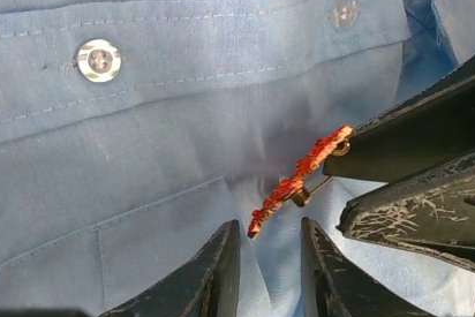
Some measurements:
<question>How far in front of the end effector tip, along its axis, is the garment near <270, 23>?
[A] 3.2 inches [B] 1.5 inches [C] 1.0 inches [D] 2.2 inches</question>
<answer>D</answer>
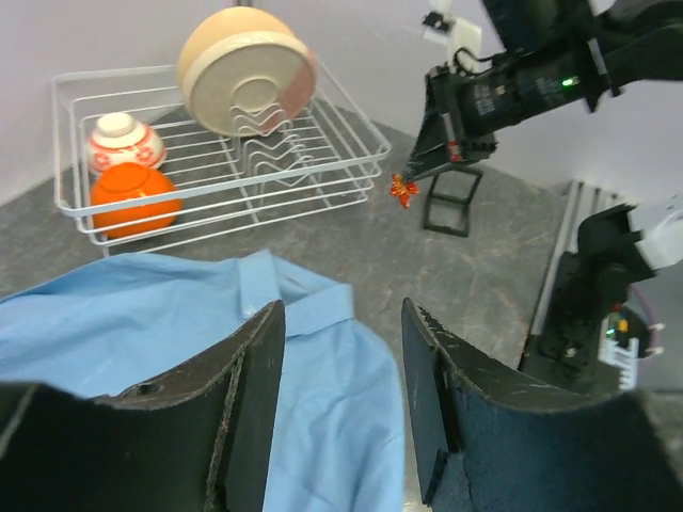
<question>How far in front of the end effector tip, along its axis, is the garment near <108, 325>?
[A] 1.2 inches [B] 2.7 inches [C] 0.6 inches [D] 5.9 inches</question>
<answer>D</answer>
